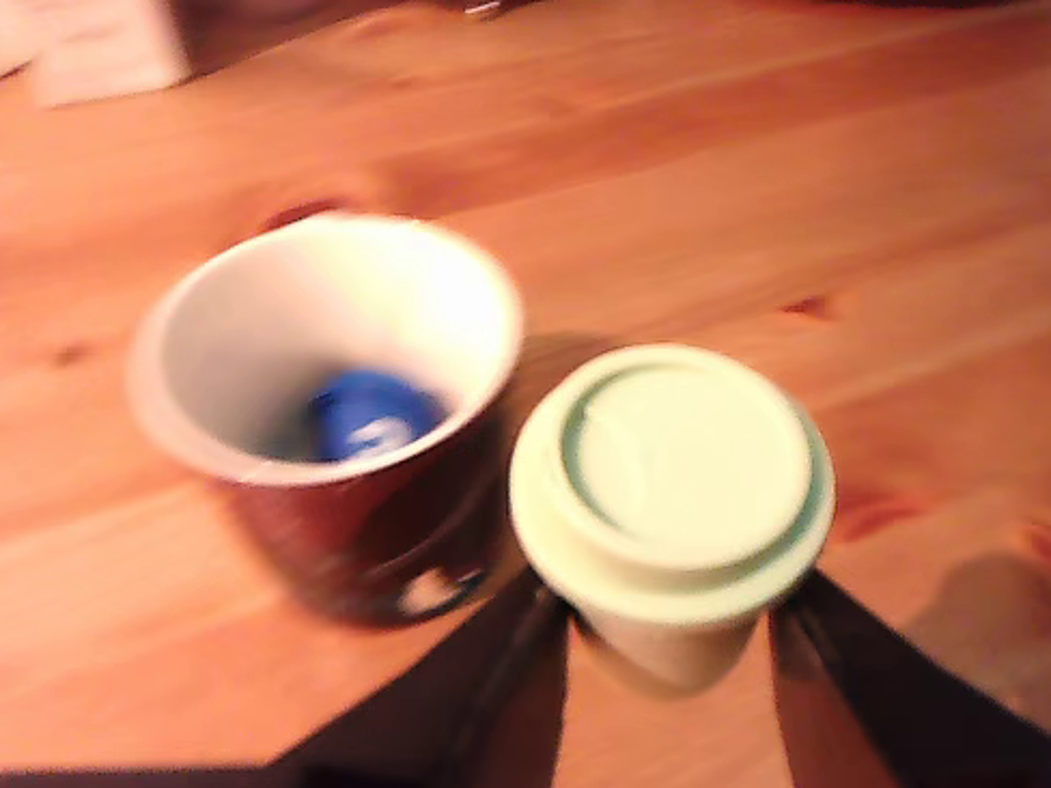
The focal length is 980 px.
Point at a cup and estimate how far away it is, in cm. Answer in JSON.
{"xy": [328, 401], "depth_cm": 26.8}
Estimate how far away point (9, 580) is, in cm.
26.5
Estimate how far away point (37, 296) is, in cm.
34.0
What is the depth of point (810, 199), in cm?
39.1
